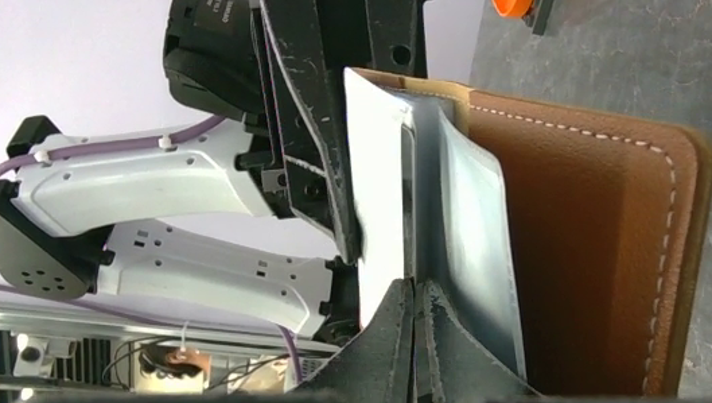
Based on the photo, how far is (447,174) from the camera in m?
0.134

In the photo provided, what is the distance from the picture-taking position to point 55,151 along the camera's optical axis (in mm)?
442

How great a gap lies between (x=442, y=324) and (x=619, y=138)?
0.153 ft

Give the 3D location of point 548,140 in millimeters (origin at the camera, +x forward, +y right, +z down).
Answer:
(113, 39, -12)

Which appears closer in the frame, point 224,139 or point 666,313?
point 666,313

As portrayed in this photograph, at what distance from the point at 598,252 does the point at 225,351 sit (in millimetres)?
911

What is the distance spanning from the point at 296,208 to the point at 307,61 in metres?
0.062

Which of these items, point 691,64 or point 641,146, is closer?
point 641,146

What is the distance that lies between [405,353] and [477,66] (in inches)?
25.17

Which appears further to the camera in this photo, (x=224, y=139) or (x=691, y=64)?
(x=224, y=139)

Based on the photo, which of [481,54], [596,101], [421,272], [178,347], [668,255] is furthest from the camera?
[178,347]

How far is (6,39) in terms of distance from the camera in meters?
0.803

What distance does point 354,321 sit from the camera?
1.782 feet

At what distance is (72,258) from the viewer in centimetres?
48.3

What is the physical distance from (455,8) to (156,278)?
51.4cm

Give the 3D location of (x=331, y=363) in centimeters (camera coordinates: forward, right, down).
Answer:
(8.9, -0.3, 2.5)

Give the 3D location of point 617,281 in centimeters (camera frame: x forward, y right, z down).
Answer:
(10.1, 4.8, 1.5)

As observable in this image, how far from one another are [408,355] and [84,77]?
83.3 cm

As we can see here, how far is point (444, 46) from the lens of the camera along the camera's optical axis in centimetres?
79.5

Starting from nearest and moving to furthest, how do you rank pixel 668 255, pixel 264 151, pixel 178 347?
pixel 668 255
pixel 264 151
pixel 178 347

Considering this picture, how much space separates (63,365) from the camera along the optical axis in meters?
0.964

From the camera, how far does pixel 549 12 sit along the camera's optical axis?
0.452 m

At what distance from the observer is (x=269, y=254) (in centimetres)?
55.4
